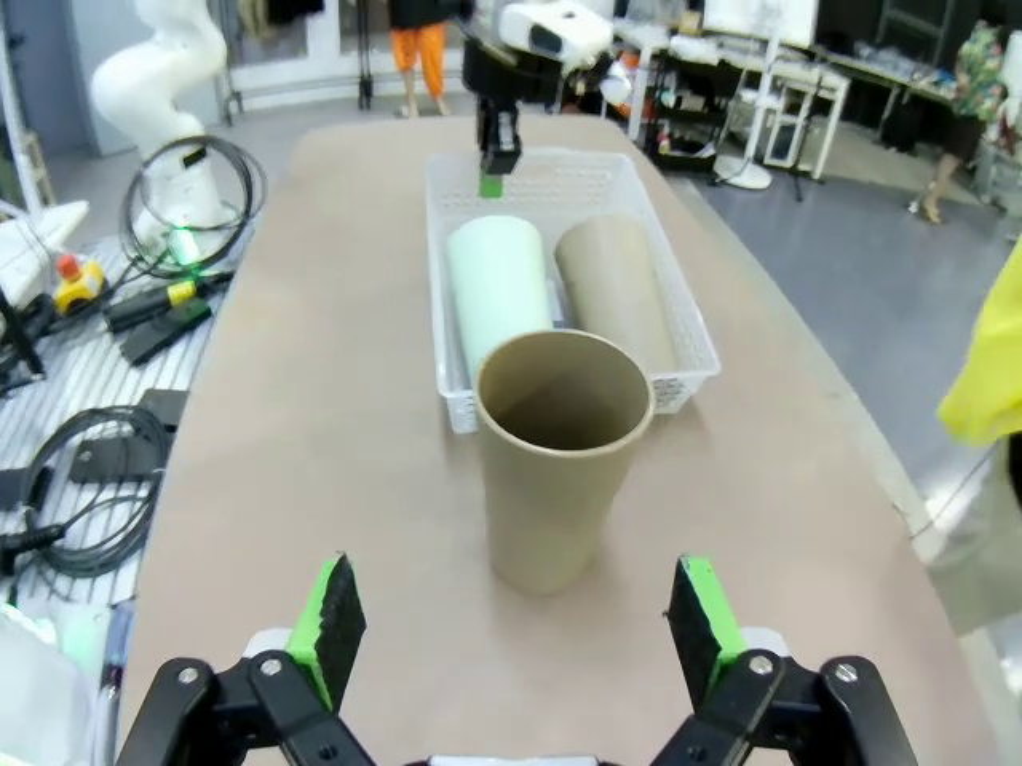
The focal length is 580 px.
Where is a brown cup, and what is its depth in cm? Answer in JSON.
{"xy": [566, 402], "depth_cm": 32.5}
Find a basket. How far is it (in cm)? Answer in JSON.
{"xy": [559, 187], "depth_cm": 57.4}
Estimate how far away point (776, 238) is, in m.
2.459
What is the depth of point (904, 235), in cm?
268.9
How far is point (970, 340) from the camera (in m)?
2.047
